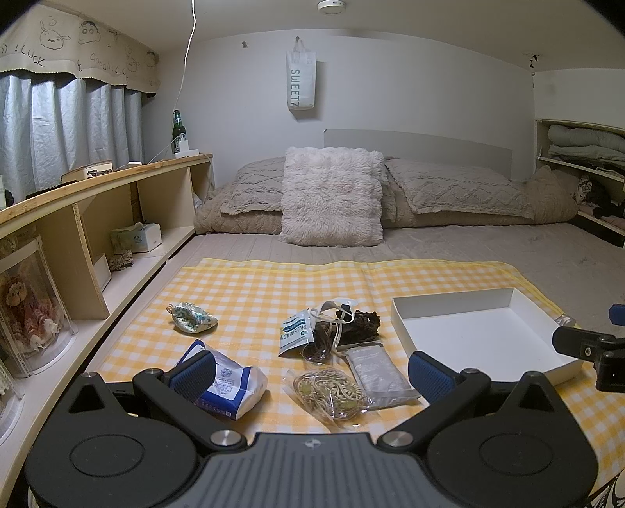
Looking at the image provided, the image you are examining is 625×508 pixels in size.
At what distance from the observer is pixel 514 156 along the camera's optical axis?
4.399 ft

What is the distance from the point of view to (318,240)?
971mm

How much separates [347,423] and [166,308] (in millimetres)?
402

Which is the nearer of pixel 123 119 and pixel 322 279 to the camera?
pixel 322 279

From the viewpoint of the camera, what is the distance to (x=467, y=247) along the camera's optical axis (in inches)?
36.62

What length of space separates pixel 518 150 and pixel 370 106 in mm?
997

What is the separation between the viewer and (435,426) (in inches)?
2.53

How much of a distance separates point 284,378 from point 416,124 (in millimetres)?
1418

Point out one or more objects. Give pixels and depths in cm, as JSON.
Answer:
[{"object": "blue-white packet", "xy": [231, 391], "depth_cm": 33.2}, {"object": "wooden shelf", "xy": [98, 219], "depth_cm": 75.1}, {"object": "small teal-printed packet", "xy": [293, 332], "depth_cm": 49.8}, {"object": "tissue box", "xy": [137, 238], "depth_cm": 82.9}, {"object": "empty white tray", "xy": [481, 336], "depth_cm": 49.6}, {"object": "patterned pouch", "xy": [191, 317], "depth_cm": 50.0}]

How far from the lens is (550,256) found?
0.821m

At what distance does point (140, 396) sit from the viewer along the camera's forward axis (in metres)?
0.080

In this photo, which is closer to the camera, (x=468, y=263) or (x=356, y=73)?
(x=468, y=263)

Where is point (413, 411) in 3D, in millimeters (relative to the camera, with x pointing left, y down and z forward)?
(-140, 173, 359)

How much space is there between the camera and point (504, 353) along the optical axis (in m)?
0.441

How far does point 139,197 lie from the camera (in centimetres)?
102.4

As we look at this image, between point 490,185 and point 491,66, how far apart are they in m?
0.823

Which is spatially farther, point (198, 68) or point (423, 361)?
point (198, 68)

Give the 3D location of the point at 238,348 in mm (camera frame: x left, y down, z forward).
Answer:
(127, 108, 487)
